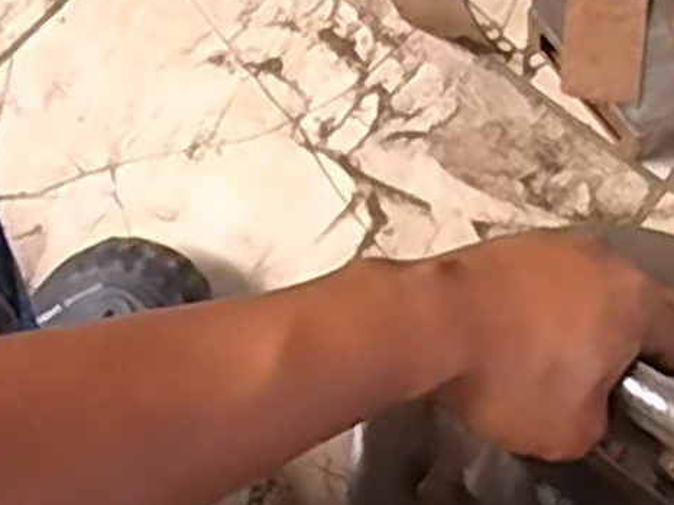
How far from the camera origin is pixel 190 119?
752 millimetres

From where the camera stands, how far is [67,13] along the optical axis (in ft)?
2.56

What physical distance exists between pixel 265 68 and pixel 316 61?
0.113ft

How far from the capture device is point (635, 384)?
39.4 cm

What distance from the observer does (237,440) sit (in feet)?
1.06

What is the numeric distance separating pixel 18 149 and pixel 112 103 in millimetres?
66

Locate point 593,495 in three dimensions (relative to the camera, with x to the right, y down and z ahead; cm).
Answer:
(15.3, 14.4, 68.2)

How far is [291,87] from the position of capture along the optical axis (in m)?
0.76

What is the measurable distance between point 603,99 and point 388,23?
16.5cm

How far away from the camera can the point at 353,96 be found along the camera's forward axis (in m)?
0.76

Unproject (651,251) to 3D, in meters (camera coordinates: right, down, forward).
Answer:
(0.198, -0.001, 0.702)

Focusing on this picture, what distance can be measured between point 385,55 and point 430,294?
1.405ft

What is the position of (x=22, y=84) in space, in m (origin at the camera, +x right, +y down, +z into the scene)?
(-0.209, -0.113, 0.764)

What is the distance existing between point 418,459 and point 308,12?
311mm

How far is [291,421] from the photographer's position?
1.095ft

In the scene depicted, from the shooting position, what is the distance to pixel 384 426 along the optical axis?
2.200ft

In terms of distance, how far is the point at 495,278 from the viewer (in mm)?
374
